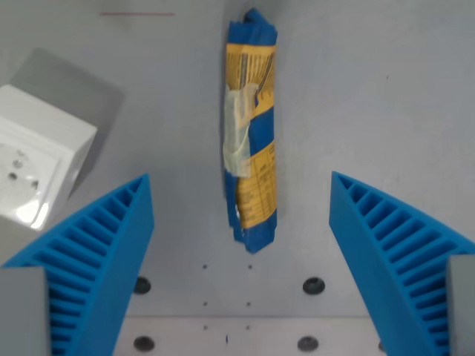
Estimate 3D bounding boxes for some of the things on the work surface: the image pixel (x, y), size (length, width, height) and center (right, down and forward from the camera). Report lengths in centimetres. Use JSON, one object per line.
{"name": "blue and yellow packet", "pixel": [251, 202], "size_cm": [15.2, 3.3, 3.8], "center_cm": [0.9, -2.6, 29.2]}

